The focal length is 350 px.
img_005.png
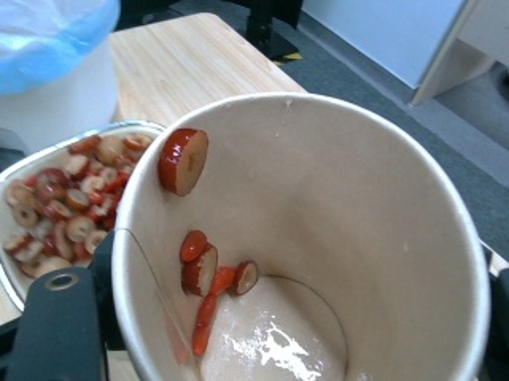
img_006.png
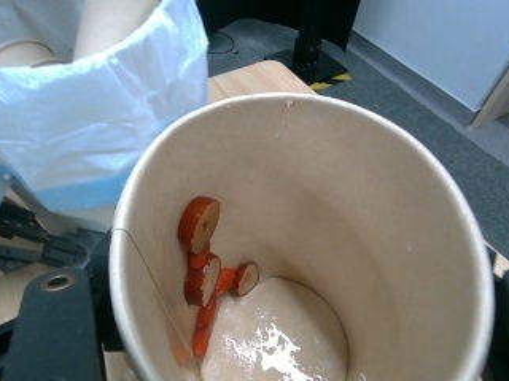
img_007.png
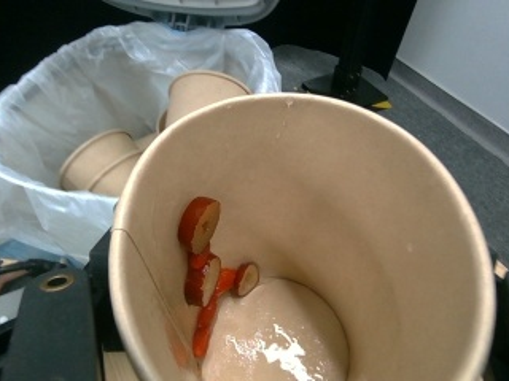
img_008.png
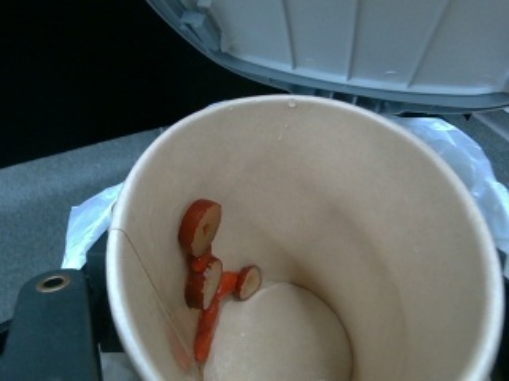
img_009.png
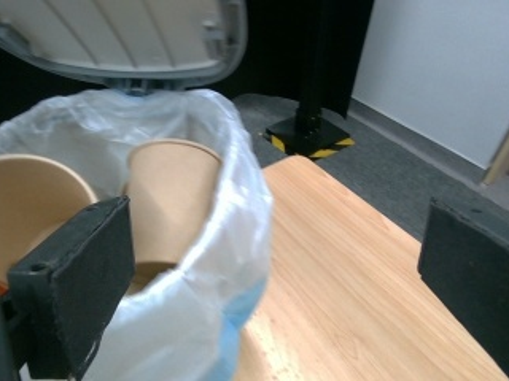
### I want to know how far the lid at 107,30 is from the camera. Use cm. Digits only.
24.3

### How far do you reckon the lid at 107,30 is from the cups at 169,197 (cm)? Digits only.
13.3

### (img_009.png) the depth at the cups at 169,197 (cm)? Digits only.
21.2

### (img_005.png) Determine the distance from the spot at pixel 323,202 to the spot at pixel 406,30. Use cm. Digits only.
157.8

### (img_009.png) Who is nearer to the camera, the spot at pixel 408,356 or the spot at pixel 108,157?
spot at pixel 108,157

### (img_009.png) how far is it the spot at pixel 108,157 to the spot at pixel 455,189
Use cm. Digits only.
146.3

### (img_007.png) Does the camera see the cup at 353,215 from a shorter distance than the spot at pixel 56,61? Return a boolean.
True

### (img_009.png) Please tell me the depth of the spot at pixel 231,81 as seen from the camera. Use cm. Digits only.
171.9

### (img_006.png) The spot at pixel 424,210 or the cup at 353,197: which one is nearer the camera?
spot at pixel 424,210

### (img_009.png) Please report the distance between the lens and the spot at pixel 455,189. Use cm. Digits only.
142.3

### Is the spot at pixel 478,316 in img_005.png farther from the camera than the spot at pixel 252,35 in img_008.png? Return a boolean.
False

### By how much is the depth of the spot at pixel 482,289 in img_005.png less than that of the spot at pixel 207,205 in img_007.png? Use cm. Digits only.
4.3

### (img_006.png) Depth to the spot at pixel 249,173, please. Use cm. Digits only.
12.9

